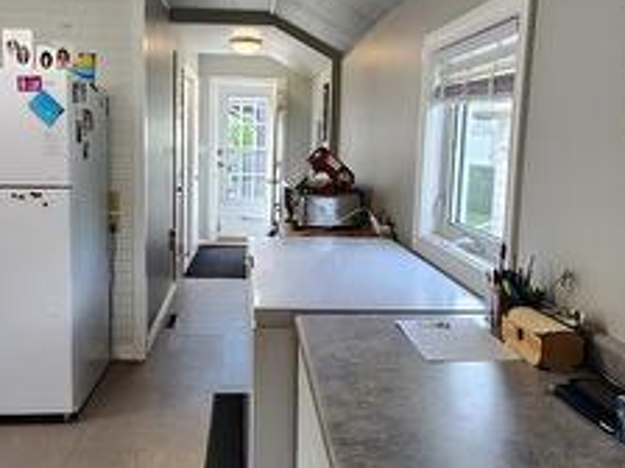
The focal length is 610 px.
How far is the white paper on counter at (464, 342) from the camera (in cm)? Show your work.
Edges: (396, 323), (517, 356)
Actual span ≈ 32.2 cm
Span in pixels = √((517 − 396)² + (356 − 323)²) = 125 px
Depth = focal length × actual span ÷ span in pixels = 610 × 32.2 ÷ 125 = 157.1 cm
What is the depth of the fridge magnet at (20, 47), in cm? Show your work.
Edges: (18, 28), (18, 71)
Actual span ≈ 20.0 cm
Span in pixels = 71 − 28 = 43 px
Depth = focal length × actual span ÷ span in pixels = 610 × 20.0 ÷ 43 = 283.7 cm
